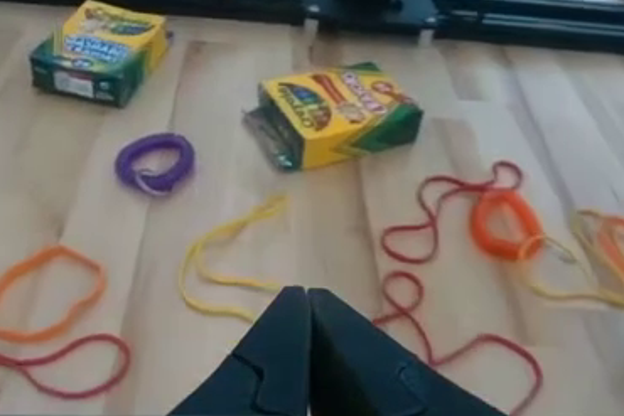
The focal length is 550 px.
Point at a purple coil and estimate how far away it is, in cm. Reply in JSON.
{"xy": [156, 184], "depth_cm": 34.6}
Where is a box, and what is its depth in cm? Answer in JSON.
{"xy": [100, 54], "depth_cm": 41.1}
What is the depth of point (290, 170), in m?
0.373
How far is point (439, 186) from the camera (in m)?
0.375
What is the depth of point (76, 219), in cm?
32.6
